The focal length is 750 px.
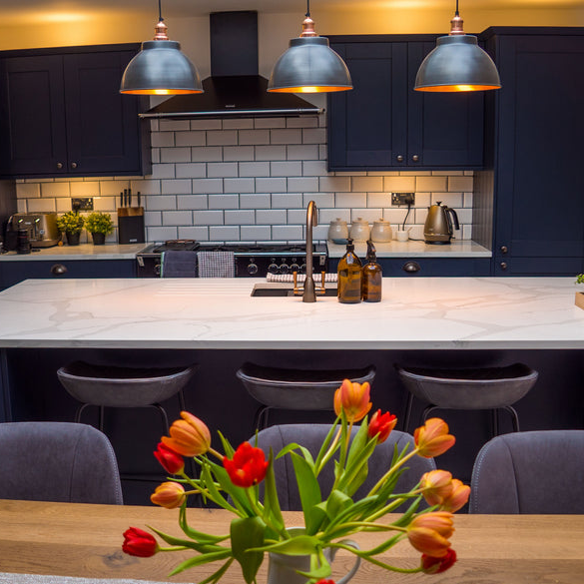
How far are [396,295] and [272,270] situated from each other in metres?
1.73

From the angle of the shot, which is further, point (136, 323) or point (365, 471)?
point (136, 323)

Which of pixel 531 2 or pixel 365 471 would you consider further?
pixel 531 2

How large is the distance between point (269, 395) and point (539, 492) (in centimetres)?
106

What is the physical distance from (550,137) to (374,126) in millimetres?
1155

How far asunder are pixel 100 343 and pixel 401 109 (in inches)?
130

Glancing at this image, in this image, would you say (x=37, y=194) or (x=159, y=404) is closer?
(x=159, y=404)

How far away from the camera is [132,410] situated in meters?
2.96

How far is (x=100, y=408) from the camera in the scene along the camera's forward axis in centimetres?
279

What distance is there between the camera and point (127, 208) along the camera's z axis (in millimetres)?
5481

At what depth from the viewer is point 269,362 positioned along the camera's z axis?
113 inches

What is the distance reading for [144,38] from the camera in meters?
5.43

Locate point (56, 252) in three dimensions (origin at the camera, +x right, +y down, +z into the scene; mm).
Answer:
(-1635, -277, 5192)

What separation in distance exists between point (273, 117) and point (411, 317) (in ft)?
8.97

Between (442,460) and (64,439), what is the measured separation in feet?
5.51

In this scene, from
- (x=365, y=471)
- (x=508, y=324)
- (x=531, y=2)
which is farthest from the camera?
(x=531, y=2)

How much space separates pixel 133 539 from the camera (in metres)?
0.83

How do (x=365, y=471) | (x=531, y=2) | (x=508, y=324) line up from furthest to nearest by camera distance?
(x=531, y=2) → (x=508, y=324) → (x=365, y=471)

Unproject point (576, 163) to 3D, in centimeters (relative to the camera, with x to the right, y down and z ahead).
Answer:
(186, -84, 489)

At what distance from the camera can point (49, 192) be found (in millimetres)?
5673

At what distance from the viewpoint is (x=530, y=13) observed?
523cm

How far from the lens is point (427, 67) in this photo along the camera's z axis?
8.99ft

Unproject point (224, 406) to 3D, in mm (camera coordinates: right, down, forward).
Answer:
(-265, 449, 2926)
